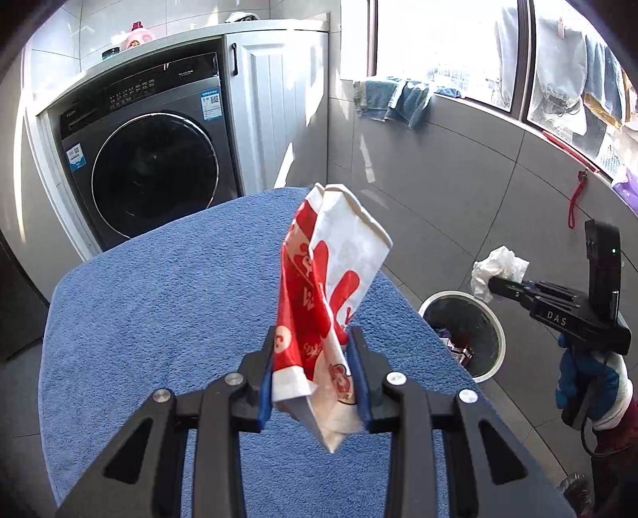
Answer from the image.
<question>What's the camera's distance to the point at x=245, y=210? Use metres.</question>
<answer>approx. 0.426 metres</answer>
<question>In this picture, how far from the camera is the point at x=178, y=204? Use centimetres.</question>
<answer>approx. 77.2 centimetres</answer>
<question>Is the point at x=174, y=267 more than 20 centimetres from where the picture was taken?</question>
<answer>yep</answer>
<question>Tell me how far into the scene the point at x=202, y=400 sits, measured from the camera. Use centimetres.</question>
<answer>approx. 6.4 centimetres</answer>
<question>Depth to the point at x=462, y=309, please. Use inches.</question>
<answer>approx. 22.2 inches</answer>
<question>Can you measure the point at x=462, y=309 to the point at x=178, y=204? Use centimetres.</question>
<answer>approx. 97.6 centimetres</answer>
